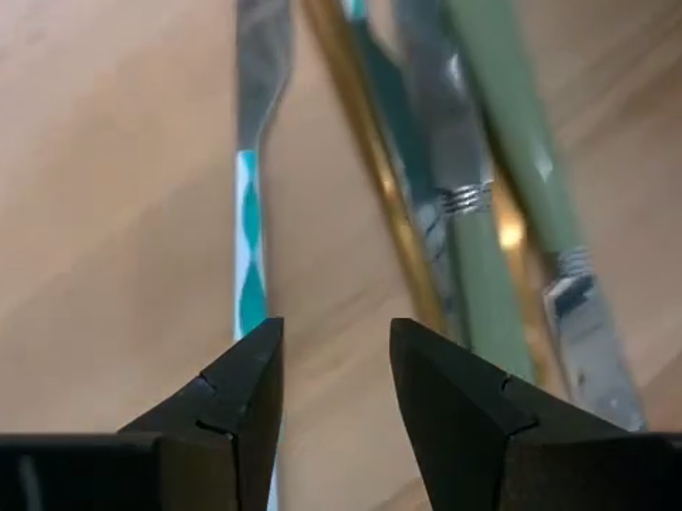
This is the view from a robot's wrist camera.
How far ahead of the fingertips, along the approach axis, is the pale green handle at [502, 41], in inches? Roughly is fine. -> Ignoring sideways offset, the pale green handle at [502, 41] is ahead of the fingertips along the gripper's pointing direction by 3 in.
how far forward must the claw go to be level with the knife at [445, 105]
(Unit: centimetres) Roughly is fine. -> The remaining forward travel before the fingers are even with the knife at [445, 105] is 7 cm.
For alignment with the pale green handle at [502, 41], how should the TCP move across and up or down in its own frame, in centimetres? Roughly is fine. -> The sideways and vertical offset from the gripper's axis to the pale green handle at [502, 41] is 6 cm right and 7 cm up.
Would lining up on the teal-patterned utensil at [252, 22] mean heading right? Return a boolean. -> False
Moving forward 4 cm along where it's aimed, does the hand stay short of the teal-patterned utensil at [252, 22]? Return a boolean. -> True
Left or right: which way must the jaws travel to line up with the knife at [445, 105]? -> For alignment with the knife at [445, 105], the direction of travel is right.
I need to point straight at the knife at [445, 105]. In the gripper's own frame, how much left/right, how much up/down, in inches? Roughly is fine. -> To line the gripper up with the knife at [445, 105] in its own frame, it should move 1 in right and 2 in up.
